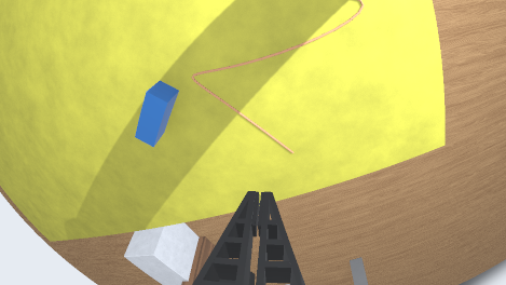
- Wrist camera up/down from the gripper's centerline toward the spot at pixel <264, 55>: up
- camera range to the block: 28.2 cm
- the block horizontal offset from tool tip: left 15.6 cm
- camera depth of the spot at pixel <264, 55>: 29.0 cm
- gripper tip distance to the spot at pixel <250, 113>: 22.7 cm
